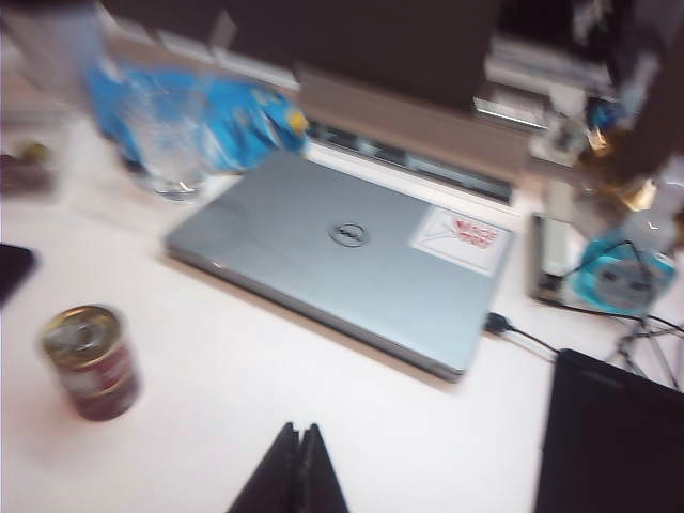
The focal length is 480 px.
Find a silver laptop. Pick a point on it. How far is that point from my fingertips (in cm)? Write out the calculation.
Where the fingertips would meet: at (302, 444), depth ≈ 9.6 cm
Silver laptop: at (388, 267), depth ≈ 48.6 cm
Forward = object depth − fingertip depth = 48.6 − 9.6 = 39.0 cm
Right of the fingertips ≈ 4.9 cm
Down from the fingertips ≈ -2.4 cm
Total distance = √(forward² + right² + down²) = √(39.0² + 4.9² + (-2.4)²) = 39.4 cm
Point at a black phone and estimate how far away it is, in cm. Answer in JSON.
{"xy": [17, 261], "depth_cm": 45.8}
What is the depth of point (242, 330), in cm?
43.8
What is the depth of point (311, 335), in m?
0.442
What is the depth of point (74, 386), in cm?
33.1
